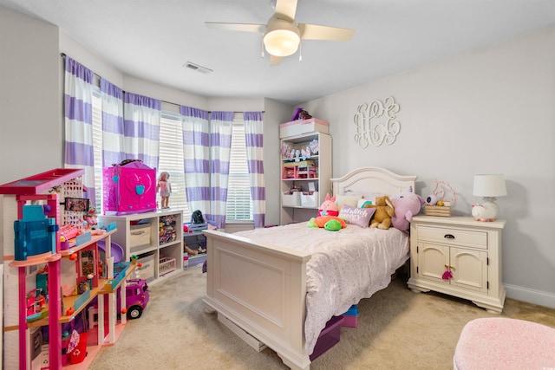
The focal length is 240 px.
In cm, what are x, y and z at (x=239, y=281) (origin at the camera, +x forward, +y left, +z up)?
(189, 29, -75)

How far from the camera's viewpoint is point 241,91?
12.3 ft

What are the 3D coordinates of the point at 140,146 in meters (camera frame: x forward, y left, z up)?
(3.23, 1.82, 0.52)

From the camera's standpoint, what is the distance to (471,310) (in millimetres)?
2188

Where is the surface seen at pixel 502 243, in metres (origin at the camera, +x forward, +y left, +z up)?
(2.48, -2.30, -0.59)

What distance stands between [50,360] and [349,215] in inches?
102

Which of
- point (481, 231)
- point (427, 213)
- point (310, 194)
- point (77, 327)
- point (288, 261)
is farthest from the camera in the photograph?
point (310, 194)

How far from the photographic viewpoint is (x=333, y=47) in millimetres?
2523

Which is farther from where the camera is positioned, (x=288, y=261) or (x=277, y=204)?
(x=277, y=204)

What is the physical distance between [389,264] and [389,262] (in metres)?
0.02

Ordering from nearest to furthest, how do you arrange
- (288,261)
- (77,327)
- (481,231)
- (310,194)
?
(288,261) < (77,327) < (481,231) < (310,194)

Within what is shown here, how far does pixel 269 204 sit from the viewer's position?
4.13 metres

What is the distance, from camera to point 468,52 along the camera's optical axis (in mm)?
2646

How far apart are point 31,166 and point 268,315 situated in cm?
232

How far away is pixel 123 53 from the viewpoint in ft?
8.60

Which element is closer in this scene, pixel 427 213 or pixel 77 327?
pixel 77 327

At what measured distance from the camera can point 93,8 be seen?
195 centimetres

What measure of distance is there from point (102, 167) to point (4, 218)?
1.75 m

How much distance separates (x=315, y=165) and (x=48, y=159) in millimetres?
3228

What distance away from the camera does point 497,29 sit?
2264 mm

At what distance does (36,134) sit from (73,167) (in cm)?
38

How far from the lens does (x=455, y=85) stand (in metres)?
2.74

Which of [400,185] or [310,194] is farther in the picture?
[310,194]
